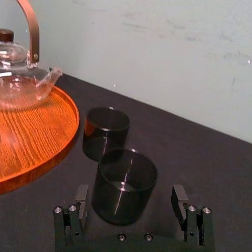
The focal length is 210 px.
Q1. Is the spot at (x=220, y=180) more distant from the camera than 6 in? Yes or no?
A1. Yes

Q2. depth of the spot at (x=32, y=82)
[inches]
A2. 13.5 in

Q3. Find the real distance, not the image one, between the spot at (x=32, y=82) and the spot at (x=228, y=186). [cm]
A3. 35.7 cm

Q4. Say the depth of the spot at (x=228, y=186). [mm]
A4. 315 mm

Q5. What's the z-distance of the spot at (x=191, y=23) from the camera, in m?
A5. 0.413 m

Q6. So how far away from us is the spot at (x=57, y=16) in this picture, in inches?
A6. 20.4 in

